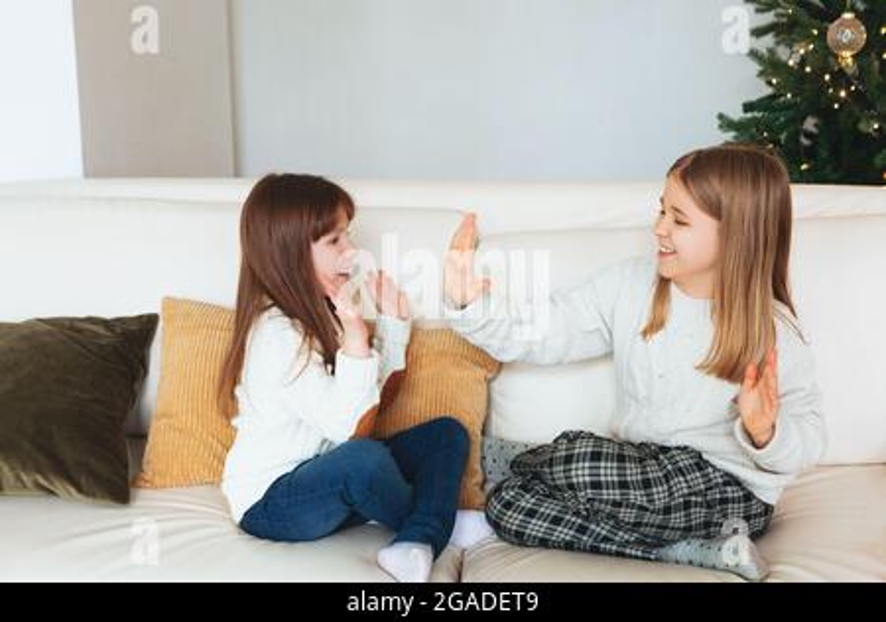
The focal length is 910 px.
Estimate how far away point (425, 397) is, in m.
1.596
